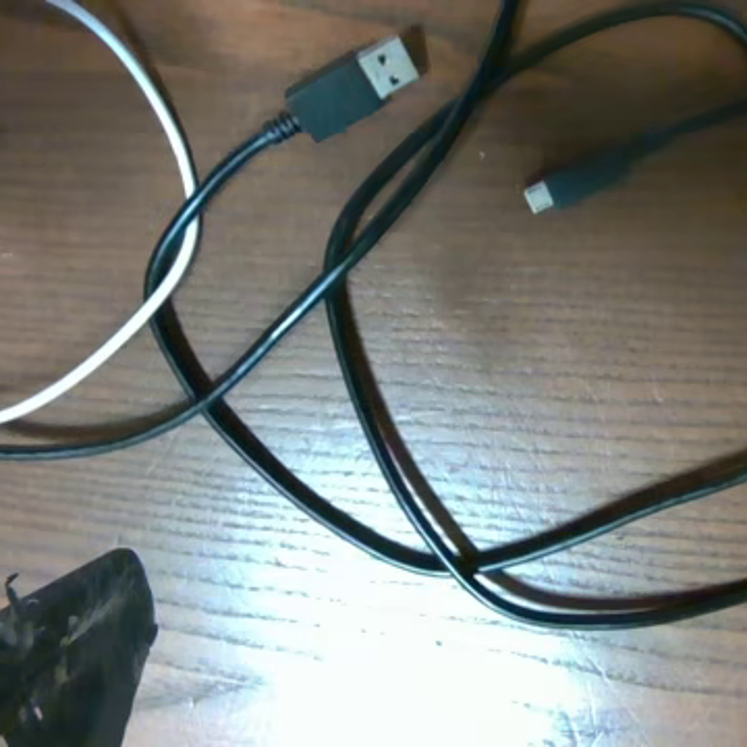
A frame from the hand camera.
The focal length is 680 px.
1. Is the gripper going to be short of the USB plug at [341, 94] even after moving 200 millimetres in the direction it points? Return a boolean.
false
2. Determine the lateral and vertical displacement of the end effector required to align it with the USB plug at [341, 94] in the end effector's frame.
35 millimetres left, 64 millimetres up
